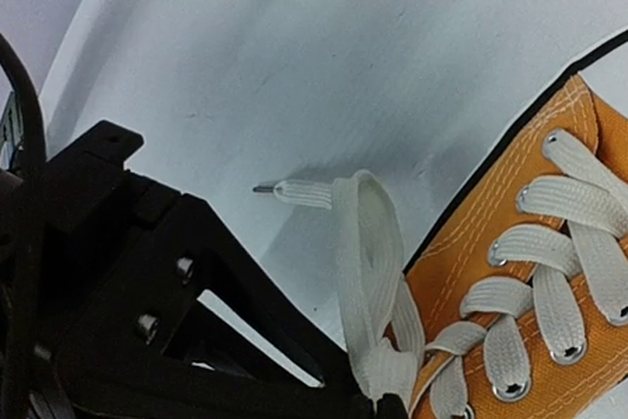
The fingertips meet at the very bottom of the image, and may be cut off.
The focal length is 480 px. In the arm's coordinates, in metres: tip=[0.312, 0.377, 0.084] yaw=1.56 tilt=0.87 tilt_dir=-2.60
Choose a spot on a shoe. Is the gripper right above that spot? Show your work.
Shoe: at (604, 223)
Spot straight below the gripper: (437, 388)
Offset right in the picture ≈ 0.042 m
Offset up in the picture ≈ 0.039 m
Picture right, in the arm's axes = (cos(yaw), sin(yaw)) = (cos(1.56), sin(1.56)) = (0.011, 1.000)
Picture up, in the arm's axes = (-sin(yaw), cos(yaw)) = (-1.000, 0.011)
Move = offset right × picture right + offset up × picture up = 0.042 × (0.011, 1.000) + 0.039 × (-1.000, 0.011) = (-0.039, 0.042) m
New position = tip + move = (0.312, 0.377) + (-0.039, 0.042) = (0.273, 0.419) m
Distance to move = √((-0.039)² + 0.042²) = 0.057 m
Lined up (within 0.02 m)? 0.057 ≥ 0.02, so no
